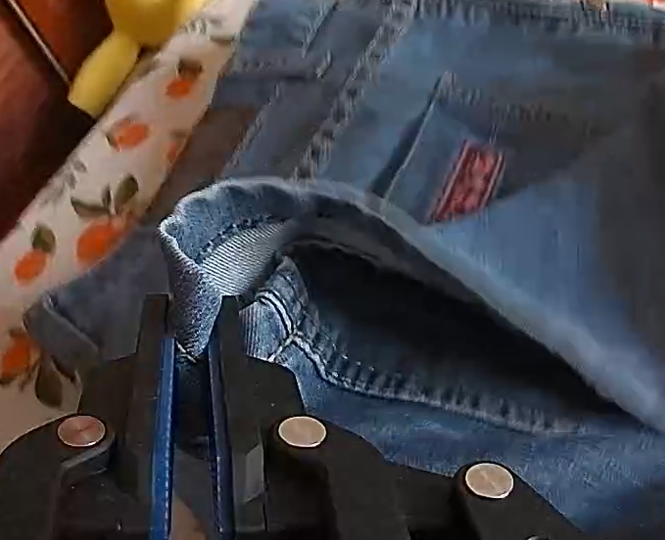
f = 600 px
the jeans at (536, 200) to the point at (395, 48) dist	9.6 centimeters
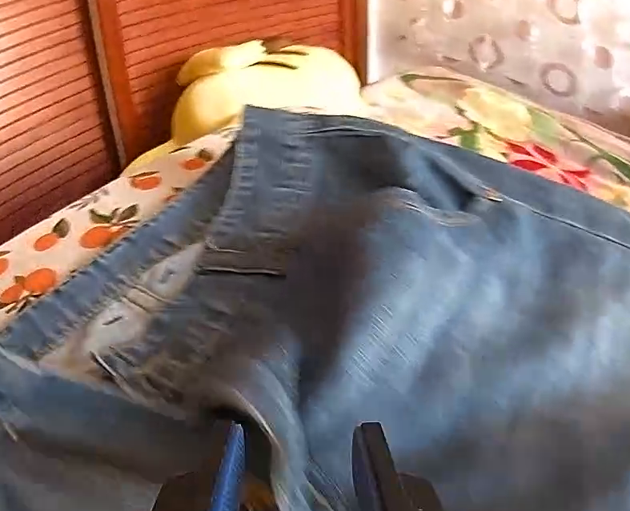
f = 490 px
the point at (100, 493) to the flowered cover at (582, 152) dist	113.3 centimeters
